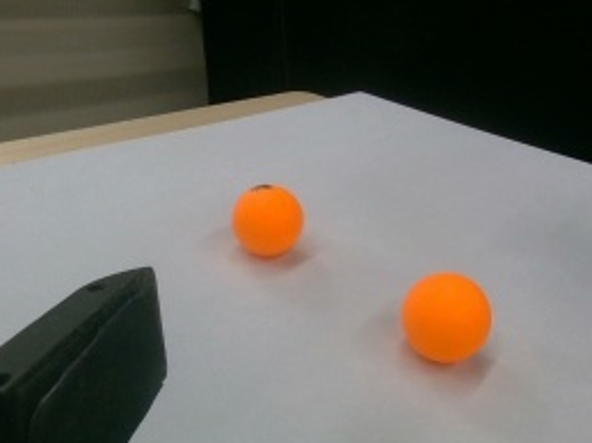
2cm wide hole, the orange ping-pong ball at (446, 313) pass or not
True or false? False.
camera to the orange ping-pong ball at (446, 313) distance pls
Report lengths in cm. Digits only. 21
